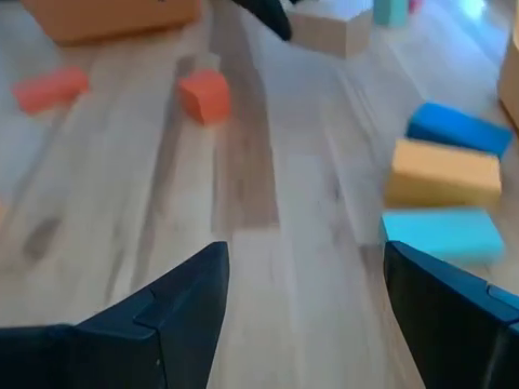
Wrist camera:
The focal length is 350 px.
Since the red block at <203, 88> won't move, the yellow block at <441, 174> must go to the left in the image to meet it.
Vertical direction in the photo, the tan block at <331, 23> to the blue block at <441, 125>: down.
The tan block at <331, 23>, as compared with the yellow block at <441, 174>, is found further to the left in the image.
In this shot, the vertical image direction of the tan block at <331, 23> with respect to the red block at <203, 88> is up.
The horizontal direction the blue block at <441, 125> must move in the image to reach the tan block at <331, 23> is left.
Vertical direction in the photo, the yellow block at <441, 174> to the tan block at <331, 23>: up.
